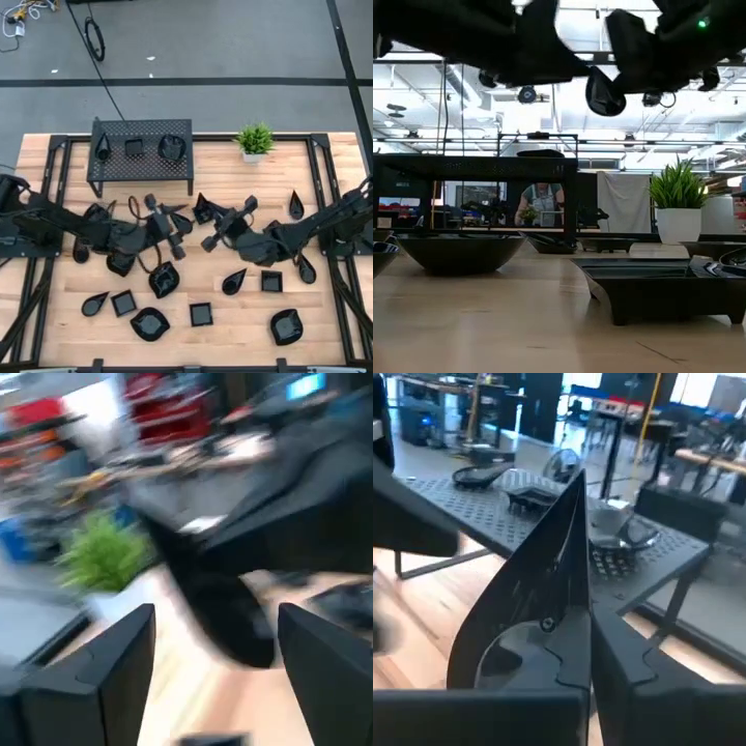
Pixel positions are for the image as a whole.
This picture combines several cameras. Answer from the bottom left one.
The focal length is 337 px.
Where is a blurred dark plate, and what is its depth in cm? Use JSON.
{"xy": [230, 622], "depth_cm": 15.1}
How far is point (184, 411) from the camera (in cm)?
442.0
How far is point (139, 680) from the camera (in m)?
0.08
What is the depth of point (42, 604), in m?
2.56
